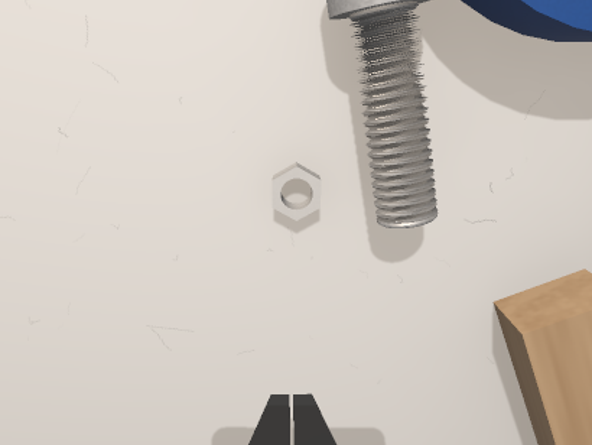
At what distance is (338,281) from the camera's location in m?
0.148

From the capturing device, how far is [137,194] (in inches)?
5.45

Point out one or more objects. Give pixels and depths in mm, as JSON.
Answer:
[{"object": "nut", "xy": [299, 207], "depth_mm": 136}, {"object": "block", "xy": [589, 408], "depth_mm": 139}, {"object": "bolt", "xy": [390, 68], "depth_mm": 114}]

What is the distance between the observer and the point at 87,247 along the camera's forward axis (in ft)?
0.468

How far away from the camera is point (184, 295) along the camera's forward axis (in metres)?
0.148

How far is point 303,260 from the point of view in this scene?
145 millimetres

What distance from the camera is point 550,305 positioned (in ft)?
0.455

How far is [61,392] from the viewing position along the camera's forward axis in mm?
156

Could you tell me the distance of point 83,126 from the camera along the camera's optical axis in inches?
5.23

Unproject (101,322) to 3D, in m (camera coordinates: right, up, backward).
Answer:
(-0.058, -0.030, -0.150)
